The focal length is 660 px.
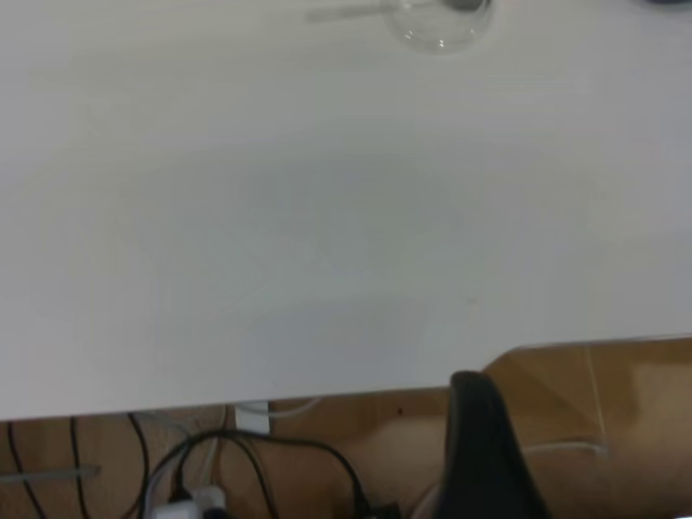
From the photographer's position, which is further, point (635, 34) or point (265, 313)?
point (635, 34)

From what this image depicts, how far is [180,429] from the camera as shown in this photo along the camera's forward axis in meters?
1.202

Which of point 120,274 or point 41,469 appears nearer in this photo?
point 120,274

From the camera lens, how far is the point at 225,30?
0.539 metres

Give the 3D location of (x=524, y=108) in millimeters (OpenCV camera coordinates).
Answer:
(132, -122, 513)

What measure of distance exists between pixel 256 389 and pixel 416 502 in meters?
0.781

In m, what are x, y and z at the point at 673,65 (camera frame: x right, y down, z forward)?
(0.247, -0.157, 0.518)

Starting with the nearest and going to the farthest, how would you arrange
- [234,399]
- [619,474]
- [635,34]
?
[234,399], [635,34], [619,474]

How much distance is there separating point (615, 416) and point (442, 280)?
813 millimetres

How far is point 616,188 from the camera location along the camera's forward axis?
0.493 m

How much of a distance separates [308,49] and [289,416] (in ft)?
2.648

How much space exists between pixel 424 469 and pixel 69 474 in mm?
625

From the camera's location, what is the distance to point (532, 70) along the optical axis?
0.521 metres

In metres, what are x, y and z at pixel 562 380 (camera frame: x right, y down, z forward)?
(0.368, 0.198, 1.171)

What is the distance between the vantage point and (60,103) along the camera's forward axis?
52.7cm

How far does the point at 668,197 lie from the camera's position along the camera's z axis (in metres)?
0.490

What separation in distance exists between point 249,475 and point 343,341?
794 millimetres

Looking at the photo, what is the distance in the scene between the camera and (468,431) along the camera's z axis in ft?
0.331

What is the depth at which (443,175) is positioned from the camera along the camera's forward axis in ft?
1.643

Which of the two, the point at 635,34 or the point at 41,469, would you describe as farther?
the point at 41,469

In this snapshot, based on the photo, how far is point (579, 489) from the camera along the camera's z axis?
112.4 centimetres

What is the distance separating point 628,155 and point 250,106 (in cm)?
29.1

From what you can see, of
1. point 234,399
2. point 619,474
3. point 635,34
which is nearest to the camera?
point 234,399
